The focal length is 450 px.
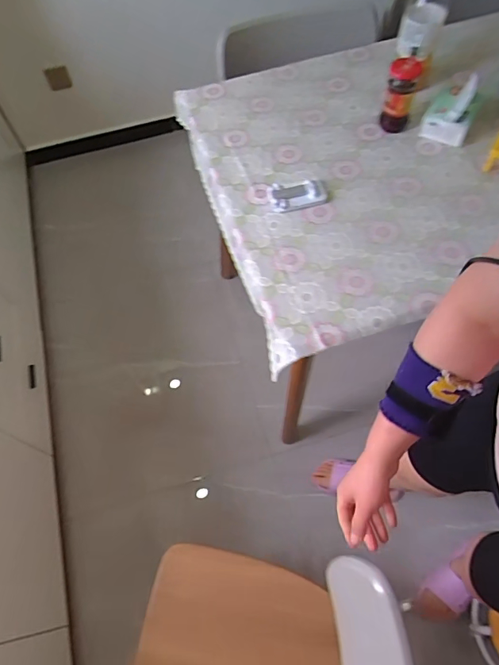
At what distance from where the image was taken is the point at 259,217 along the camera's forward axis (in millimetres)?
924

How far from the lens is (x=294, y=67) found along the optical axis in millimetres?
1129

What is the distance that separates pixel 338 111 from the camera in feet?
3.44

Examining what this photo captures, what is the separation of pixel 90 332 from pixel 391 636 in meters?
1.37

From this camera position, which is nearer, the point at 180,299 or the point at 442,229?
the point at 442,229

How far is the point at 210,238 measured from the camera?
73.11 inches

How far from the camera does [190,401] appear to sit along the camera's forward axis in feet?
5.27

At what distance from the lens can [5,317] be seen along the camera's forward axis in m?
1.41

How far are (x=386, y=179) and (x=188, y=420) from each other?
102.6 centimetres

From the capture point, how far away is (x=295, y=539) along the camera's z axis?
133.6 centimetres

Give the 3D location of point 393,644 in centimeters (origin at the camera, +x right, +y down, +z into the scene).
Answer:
(24.5, 53.2, 77.4)

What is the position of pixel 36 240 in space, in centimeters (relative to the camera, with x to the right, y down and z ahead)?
(-93.3, -40.2, 199.7)

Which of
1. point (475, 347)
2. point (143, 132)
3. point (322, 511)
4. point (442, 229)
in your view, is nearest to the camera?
point (475, 347)

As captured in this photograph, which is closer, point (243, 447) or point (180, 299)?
point (243, 447)

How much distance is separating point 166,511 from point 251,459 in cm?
31.5

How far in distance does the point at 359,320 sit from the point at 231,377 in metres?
0.87

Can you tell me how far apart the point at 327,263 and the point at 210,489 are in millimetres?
924

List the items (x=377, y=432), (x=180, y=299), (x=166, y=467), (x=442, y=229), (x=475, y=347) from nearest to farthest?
(x=475, y=347) < (x=377, y=432) < (x=442, y=229) < (x=166, y=467) < (x=180, y=299)

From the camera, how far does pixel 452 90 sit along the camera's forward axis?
956 mm

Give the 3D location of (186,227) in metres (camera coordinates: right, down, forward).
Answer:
(-0.253, -0.419, 1.813)

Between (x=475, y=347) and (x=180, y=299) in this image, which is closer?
(x=475, y=347)

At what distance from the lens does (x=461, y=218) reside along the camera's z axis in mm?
880

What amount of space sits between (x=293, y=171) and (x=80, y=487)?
118.9 cm
